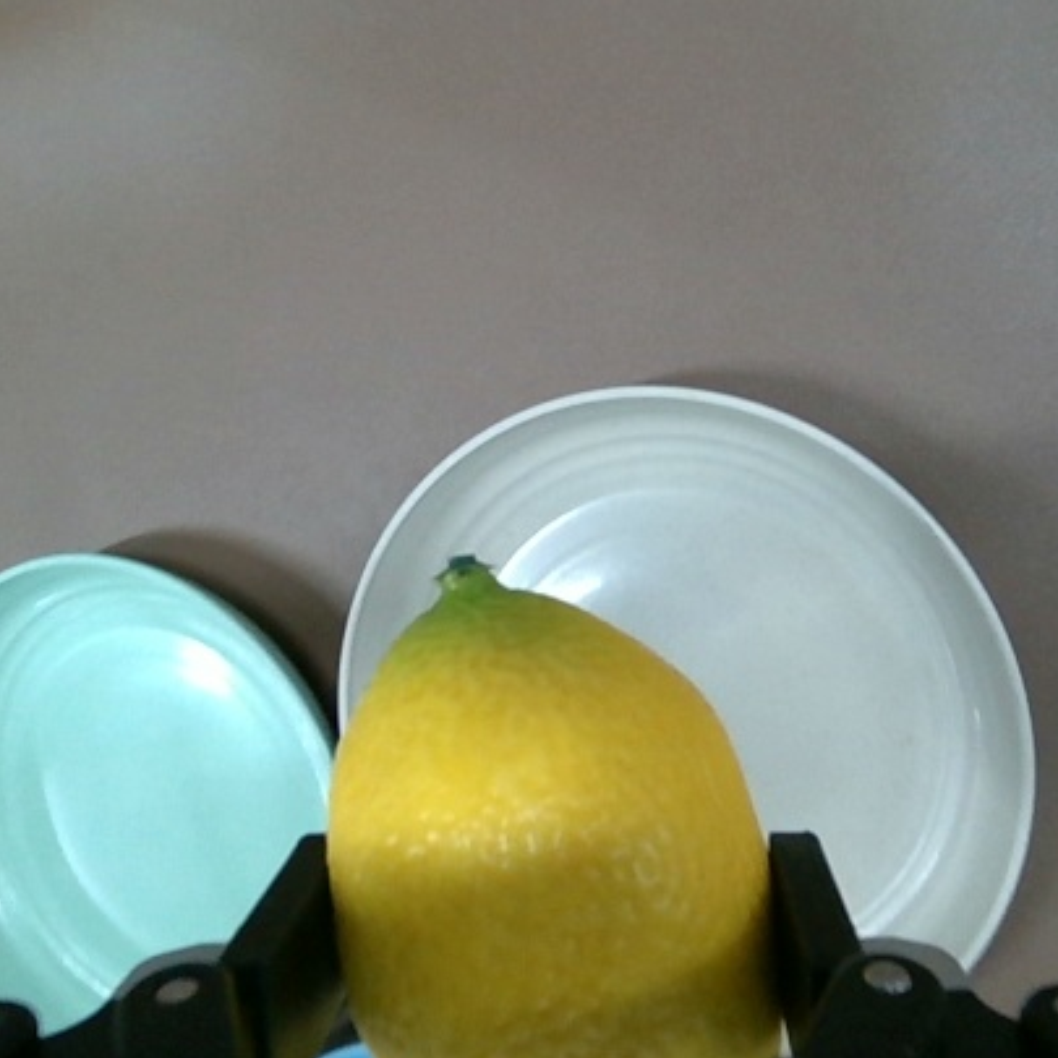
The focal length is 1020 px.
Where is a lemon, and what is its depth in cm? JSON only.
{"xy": [549, 850], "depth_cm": 12.3}
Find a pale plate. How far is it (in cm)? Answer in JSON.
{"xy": [706, 521], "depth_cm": 28.5}
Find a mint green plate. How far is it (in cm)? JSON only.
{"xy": [113, 764], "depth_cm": 37.0}
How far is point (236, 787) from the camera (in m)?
0.351
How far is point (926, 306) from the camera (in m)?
0.271
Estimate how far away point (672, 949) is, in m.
0.124
